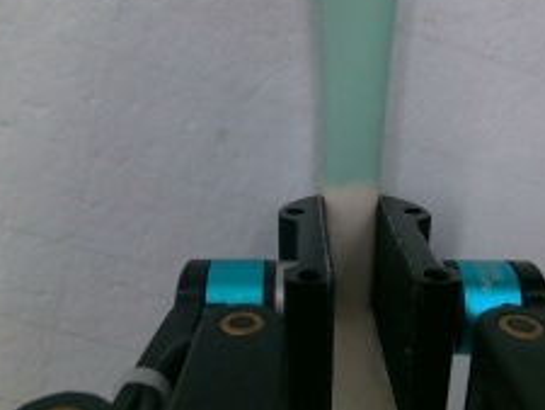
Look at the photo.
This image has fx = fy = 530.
Calculate the distance from the spot at pixel <42, 154> to the spot at pixel <543, 139>.
(A) 9 inches
(B) 4 inches
(C) 19 inches
(D) 2 inches
B
Distance, the spot at pixel <381, 282> to the spot at pixel <284, 30>?
(A) 4 inches
(B) 9 inches
(C) 2 inches
C
Estimate depth: the spot at pixel <42, 154>.
(A) 3 inches
(B) 4 inches
B
